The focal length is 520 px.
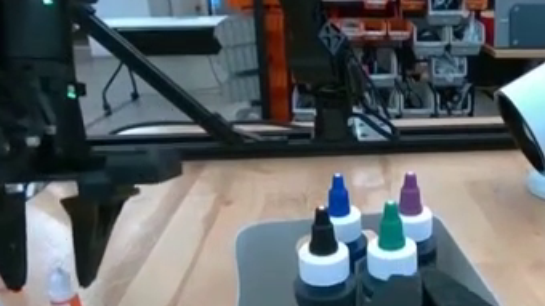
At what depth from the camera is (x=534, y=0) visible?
2.059m

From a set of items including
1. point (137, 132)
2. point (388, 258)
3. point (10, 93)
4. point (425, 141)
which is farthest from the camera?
point (137, 132)

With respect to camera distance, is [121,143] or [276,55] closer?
[121,143]

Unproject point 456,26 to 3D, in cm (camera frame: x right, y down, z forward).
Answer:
(76.0, -52.7, 211.3)

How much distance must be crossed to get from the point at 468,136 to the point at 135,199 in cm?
44.7

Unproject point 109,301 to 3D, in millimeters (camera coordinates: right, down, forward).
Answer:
(-126, 119, 432)

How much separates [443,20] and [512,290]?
74.57 inches

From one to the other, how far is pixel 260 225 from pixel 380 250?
0.102 m

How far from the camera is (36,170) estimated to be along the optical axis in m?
0.364

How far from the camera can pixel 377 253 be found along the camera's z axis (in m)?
0.270

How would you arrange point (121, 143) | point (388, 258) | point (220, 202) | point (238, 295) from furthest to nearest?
point (121, 143)
point (220, 202)
point (238, 295)
point (388, 258)

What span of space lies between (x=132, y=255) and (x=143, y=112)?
10.956ft

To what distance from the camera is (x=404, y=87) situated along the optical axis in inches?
89.39

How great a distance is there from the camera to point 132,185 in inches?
13.88

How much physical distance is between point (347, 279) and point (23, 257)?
253 mm

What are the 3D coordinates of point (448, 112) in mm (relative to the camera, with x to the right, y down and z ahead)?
(765, -178, 2206)

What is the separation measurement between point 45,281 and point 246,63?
237.1cm

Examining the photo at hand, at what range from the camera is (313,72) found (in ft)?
2.281

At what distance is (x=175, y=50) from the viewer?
3801 millimetres

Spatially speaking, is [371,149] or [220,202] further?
[371,149]

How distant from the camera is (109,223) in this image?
389 millimetres

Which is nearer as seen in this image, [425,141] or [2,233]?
[2,233]

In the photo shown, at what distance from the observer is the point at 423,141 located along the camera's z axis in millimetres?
713
